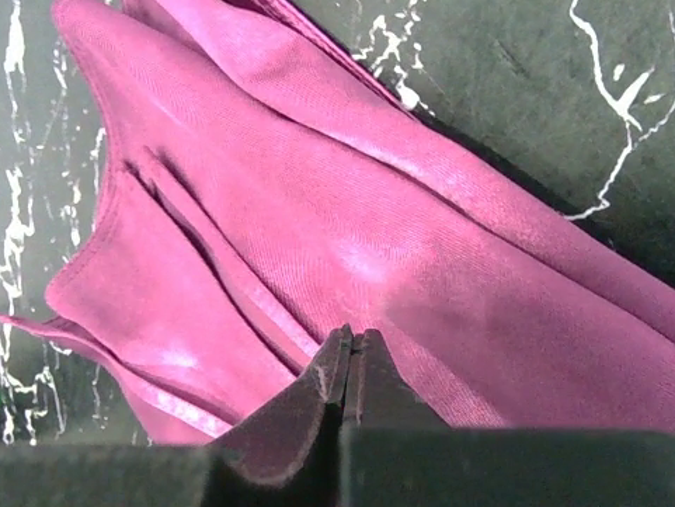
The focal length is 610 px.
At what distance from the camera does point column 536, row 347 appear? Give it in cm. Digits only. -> 13.1
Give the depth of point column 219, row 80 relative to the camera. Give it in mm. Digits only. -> 170
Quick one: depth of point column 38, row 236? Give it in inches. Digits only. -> 12.1
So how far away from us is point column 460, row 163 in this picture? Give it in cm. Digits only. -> 13.3
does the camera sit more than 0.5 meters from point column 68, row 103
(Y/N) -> N.
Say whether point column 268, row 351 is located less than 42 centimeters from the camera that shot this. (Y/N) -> Y.
